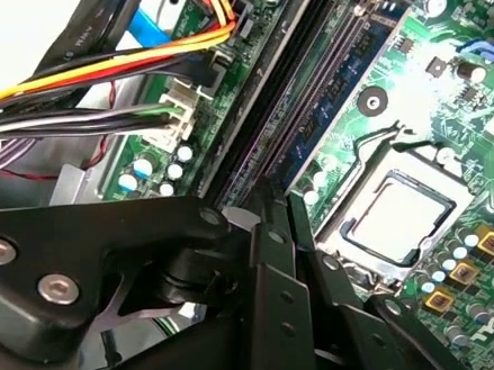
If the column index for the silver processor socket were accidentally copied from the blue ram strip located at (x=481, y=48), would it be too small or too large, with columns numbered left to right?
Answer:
Too large.
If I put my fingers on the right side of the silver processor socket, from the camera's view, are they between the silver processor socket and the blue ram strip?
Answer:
Yes.
